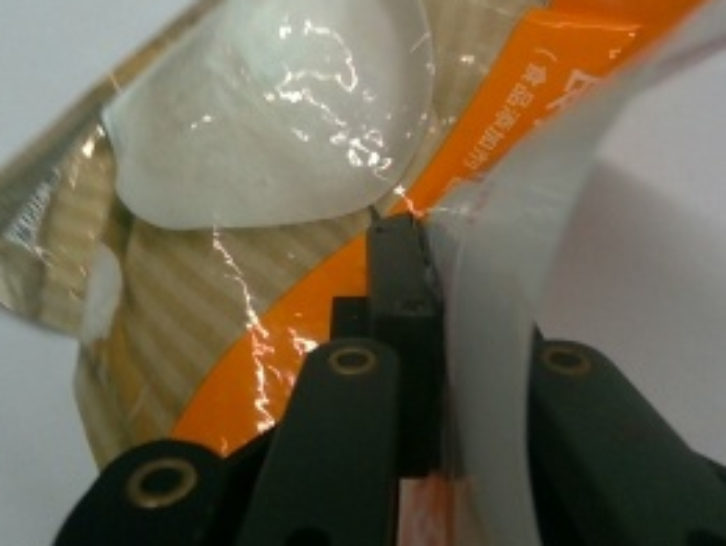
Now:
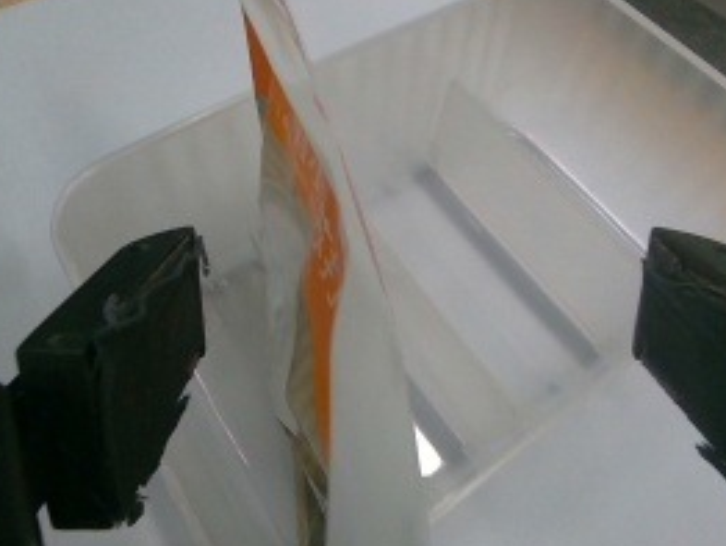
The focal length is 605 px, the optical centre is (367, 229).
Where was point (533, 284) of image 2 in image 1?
out of view
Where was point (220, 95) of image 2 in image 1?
out of view
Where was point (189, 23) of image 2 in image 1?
out of view
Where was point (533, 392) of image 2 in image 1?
out of view
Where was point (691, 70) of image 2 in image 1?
out of view
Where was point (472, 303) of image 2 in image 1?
out of view
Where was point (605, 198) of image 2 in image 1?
out of view
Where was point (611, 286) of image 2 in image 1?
out of view
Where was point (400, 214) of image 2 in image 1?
out of view
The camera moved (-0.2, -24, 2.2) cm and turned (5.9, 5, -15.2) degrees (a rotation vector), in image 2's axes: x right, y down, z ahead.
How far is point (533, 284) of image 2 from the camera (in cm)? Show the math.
In image 1: out of view, so can't triangulate
Depth ≈ 28.1 cm
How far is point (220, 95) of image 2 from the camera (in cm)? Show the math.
In image 1: out of view, so can't triangulate
Depth ≈ 33.6 cm
